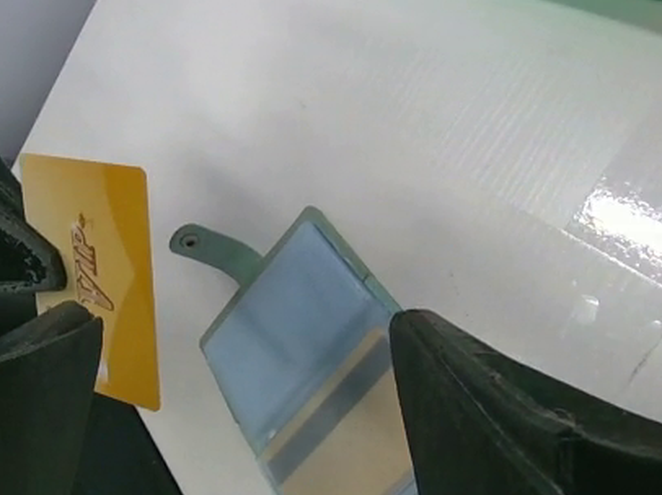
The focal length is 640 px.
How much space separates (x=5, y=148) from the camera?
0.688 meters

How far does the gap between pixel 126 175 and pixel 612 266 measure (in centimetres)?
16.6

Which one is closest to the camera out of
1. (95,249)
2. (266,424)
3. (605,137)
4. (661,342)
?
(95,249)

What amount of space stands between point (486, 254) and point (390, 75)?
0.108 metres

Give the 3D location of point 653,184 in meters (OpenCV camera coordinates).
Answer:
(0.109, -0.022, 0.232)

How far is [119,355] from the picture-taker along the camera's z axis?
19.7cm

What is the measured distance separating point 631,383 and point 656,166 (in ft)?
0.243

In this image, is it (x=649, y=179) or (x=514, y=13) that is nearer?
(x=649, y=179)

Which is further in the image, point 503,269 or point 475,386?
point 503,269

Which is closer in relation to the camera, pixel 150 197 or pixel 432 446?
pixel 432 446

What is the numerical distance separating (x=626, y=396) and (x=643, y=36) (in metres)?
0.130

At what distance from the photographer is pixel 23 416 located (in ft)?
0.320

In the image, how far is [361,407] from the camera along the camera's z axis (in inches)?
10.72

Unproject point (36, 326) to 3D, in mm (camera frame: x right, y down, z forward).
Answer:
(-57, 15, 120)

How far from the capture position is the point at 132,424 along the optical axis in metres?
0.376

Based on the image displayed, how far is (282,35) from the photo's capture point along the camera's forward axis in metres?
0.378

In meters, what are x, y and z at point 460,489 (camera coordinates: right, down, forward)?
(0.020, 0.038, 0.105)

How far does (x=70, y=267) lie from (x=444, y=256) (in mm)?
150

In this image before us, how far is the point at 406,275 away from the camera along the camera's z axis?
11.13 inches

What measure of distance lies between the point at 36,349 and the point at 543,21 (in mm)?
244

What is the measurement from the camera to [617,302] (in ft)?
0.752

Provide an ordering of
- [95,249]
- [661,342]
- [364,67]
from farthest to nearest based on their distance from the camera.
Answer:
[364,67] > [661,342] > [95,249]

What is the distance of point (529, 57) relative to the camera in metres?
0.275
